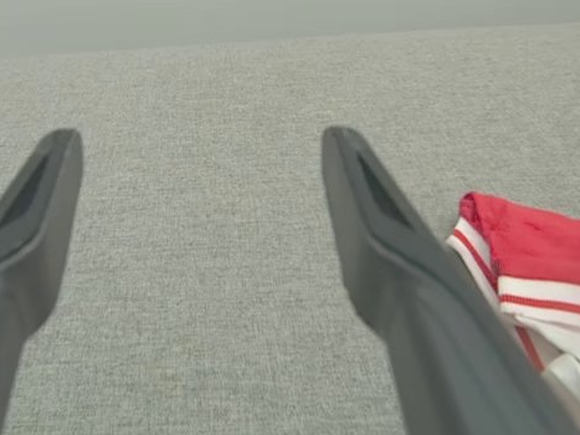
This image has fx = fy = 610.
- 3D dist the point at (564, 95) to the point at (465, 192): 4.9 inches
- distance to the point at (63, 87) minus distance to the point at (326, 332): 5.8 inches
- depth reading for the point at (465, 192): 12.5 inches
- the point at (564, 95) depth from viewpoint: 15.4 inches
- the point at (63, 87) / the point at (405, 270) distance: 14.9 inches
- distance camera to the point at (193, 8): 27.0 inches
